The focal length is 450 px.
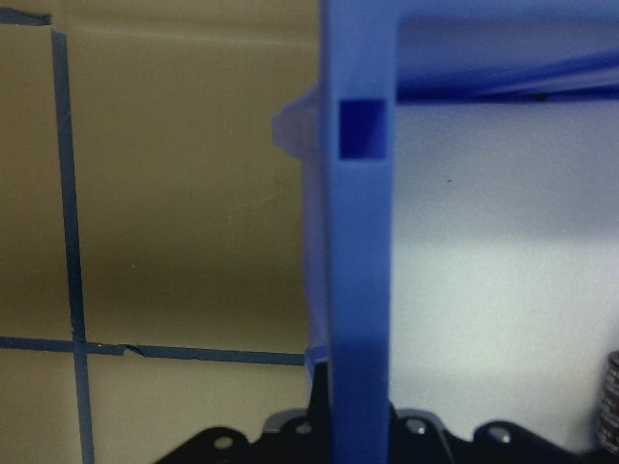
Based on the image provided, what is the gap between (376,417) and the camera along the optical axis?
0.328 ft

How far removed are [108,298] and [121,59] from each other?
17.2cm

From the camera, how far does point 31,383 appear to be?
1.164 ft

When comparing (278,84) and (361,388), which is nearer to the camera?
(361,388)

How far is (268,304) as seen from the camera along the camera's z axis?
33.7cm

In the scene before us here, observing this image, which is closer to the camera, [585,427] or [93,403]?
[585,427]

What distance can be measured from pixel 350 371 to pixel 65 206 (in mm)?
296

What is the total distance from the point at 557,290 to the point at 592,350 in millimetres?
52

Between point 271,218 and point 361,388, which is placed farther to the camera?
point 271,218

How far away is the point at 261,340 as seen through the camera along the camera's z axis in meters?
0.344

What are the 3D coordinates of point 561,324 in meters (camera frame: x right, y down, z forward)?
(0.156, 0.058, 0.280)

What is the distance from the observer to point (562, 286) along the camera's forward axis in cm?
27.3

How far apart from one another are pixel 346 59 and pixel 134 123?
0.265 m

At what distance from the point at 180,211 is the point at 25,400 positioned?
0.678ft

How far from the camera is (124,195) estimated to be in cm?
31.9

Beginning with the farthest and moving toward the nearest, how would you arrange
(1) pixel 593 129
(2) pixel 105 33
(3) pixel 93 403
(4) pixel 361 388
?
(3) pixel 93 403 → (2) pixel 105 33 → (1) pixel 593 129 → (4) pixel 361 388

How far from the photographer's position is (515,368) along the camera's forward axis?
0.288 metres

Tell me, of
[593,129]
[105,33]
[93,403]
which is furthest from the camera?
[93,403]

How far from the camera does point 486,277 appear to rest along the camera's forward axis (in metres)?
0.270

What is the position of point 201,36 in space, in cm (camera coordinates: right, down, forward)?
(-7.4, -12.9, 29.4)

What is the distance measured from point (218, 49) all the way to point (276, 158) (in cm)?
8.0

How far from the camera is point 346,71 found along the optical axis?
8.1 centimetres

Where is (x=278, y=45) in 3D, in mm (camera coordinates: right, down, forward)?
(-23, -123, 295)
